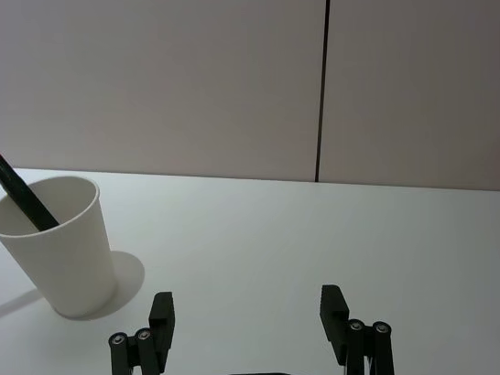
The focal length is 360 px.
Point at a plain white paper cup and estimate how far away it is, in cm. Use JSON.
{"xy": [64, 258], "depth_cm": 28.8}
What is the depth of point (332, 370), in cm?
28.6
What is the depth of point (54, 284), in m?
0.30
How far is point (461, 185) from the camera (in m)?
0.47
